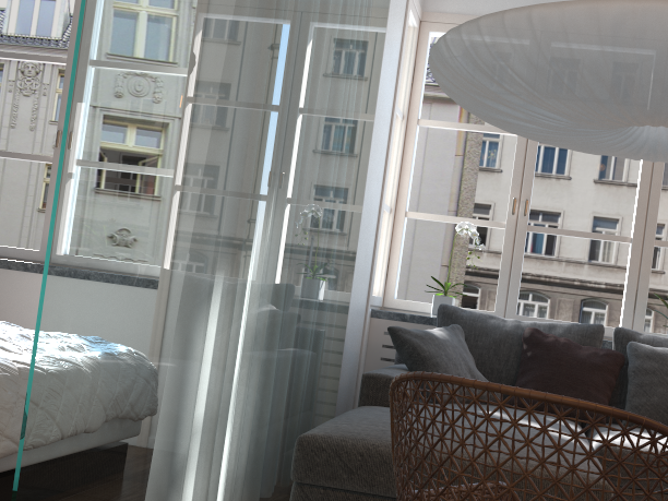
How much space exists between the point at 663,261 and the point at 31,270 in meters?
56.1

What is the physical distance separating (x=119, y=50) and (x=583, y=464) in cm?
189

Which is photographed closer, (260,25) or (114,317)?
(114,317)

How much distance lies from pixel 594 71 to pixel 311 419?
2073mm

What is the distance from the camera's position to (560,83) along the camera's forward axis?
262cm

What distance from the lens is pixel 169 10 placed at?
2136 mm

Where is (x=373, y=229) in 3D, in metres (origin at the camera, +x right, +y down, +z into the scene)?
(0.20, -0.10, 4.93)

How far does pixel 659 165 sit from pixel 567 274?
5591 centimetres

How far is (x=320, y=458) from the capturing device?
9.61 ft

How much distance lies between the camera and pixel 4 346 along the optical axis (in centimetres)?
309

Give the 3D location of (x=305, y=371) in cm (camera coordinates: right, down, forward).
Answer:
(-11, 48, 380)

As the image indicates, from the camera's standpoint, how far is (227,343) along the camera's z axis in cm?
280

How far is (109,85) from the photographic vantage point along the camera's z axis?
190cm

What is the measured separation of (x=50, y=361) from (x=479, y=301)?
6108 centimetres

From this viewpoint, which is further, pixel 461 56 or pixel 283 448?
pixel 283 448

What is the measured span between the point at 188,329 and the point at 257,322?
61cm

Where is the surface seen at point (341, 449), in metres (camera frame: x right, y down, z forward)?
(0.02, 0.61, 2.92)

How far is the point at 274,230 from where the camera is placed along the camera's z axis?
3.14m

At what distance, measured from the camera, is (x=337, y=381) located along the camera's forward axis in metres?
4.48

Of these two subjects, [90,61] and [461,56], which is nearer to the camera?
[90,61]

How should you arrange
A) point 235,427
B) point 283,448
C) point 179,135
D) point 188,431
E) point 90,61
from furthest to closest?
point 283,448
point 235,427
point 188,431
point 179,135
point 90,61

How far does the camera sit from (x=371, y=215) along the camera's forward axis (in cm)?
482

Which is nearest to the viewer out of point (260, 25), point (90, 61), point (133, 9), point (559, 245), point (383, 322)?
point (90, 61)
